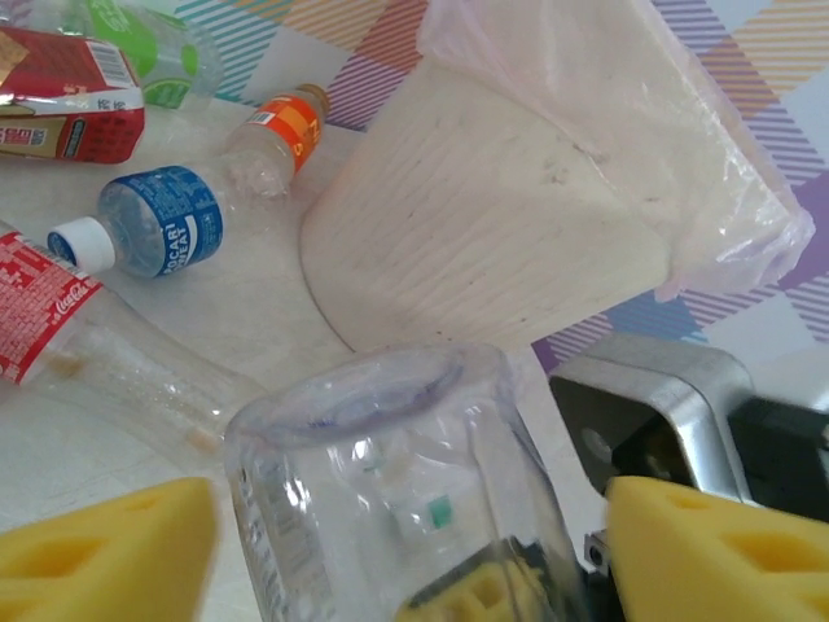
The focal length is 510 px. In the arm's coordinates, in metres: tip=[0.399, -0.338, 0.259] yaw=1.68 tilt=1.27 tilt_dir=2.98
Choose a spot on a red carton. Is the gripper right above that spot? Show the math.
Red carton: at (64, 97)
Spot straight below the gripper: below the image
Error right in the image ~ -0.121 m
Error up in the image ~ 0.249 m
Image right, in the arm's axes = (cos(yaw), sin(yaw)) = (cos(1.68), sin(1.68)) = (-0.109, 0.994)
Image up, in the arm's axes = (-sin(yaw), cos(yaw)) = (-0.994, -0.109)
Move = error right * image right + error up * image up = -0.121 * (-0.109, 0.994) + 0.249 * (-0.994, -0.109) = (-0.234, -0.147) m
New position = tip + move = (0.399, -0.338) + (-0.234, -0.147) = (0.165, -0.485) m
Length of the move = sqrt((-0.234)**2 + (-0.147)**2) = 0.276 m
Lined up (within 0.02 m)? 0.276 >= 0.02, so no
